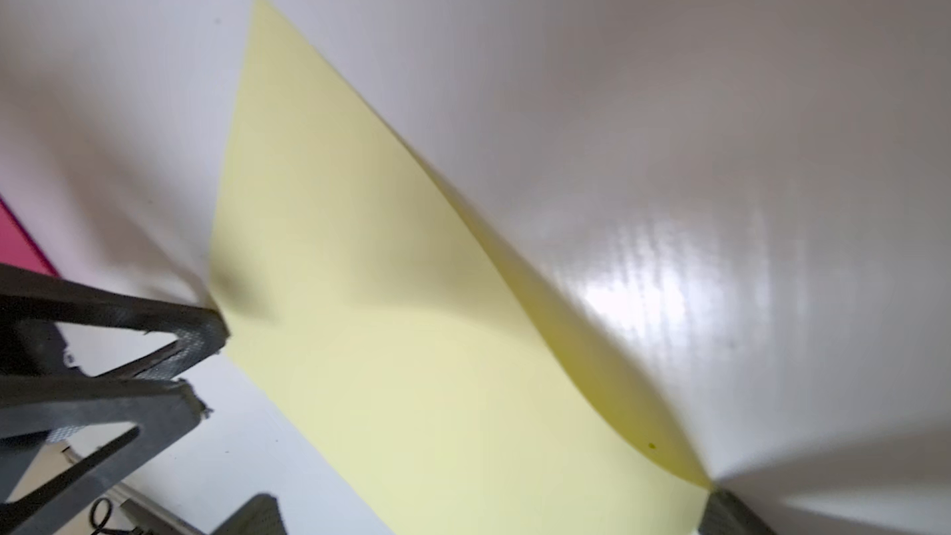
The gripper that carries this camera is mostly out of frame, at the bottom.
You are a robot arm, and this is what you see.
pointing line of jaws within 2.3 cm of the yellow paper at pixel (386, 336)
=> No
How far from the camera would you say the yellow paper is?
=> Its depth is about 12.0 cm.
